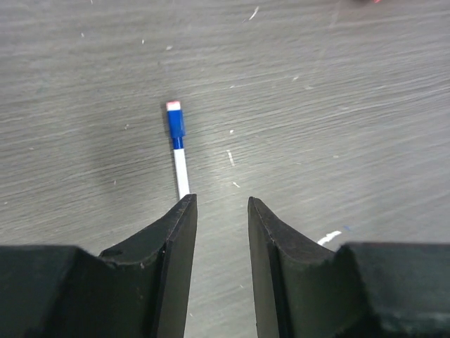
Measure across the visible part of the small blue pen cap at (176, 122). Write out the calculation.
Physical size ≈ 4.0 cm
Endpoints: (173, 101), (180, 148)
Size in the image = √((180 - 173)² + (148 - 101)²) = 48 px
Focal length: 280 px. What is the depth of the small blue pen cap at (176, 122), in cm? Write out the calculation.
Distance = focal length · physical size / size in the image = 280 · 4.0 / 48 = 23.3 cm
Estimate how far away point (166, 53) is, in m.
0.235
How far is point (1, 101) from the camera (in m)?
0.202
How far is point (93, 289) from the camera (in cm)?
4.0
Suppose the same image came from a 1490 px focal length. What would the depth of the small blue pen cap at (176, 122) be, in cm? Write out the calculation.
Distance = focal length · physical size / size in the image = 1490 · 4.0 / 48 = 124.2 cm
